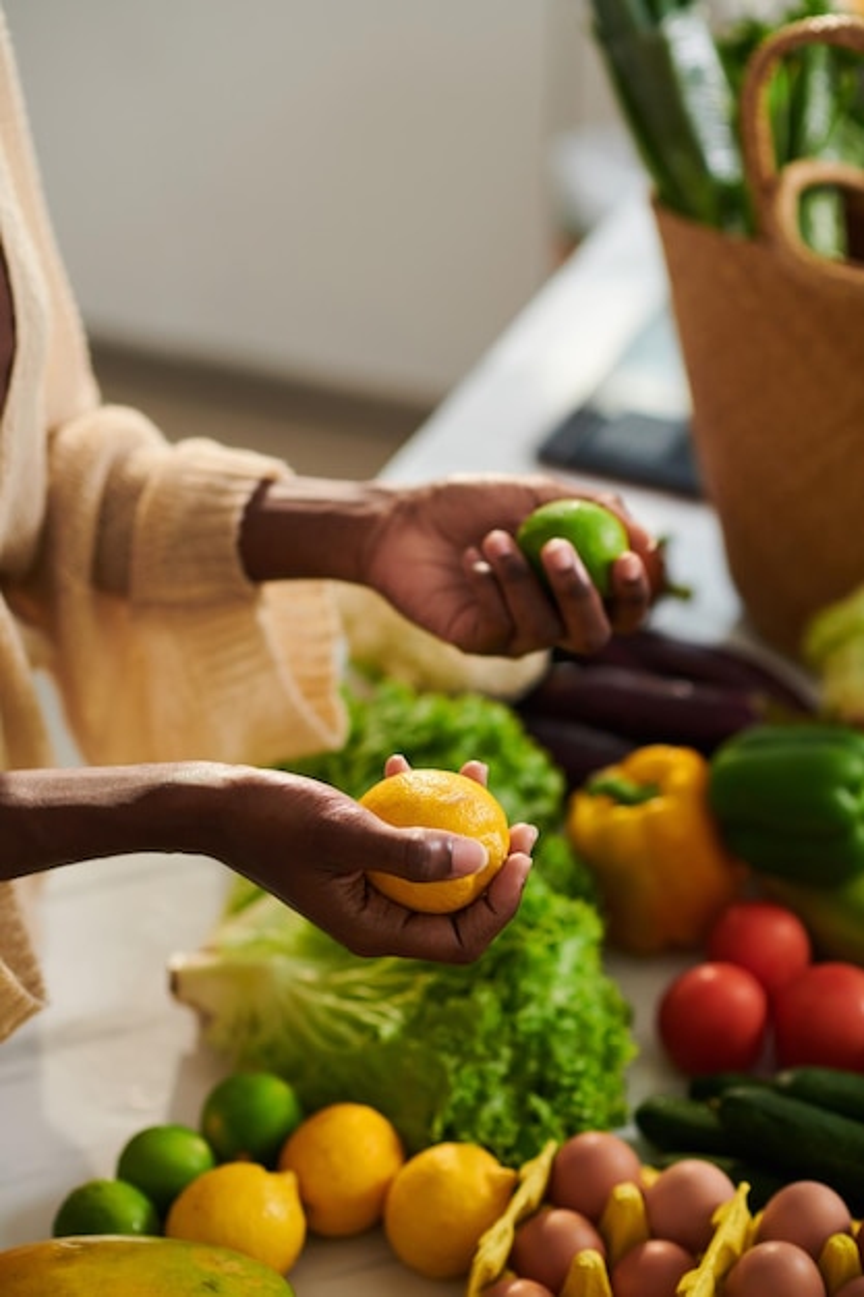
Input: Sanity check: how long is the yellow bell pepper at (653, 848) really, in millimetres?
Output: 107 millimetres.
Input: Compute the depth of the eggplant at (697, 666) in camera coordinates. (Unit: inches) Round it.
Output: 61 inches.
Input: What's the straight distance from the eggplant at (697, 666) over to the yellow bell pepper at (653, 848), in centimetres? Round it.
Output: 20 centimetres.
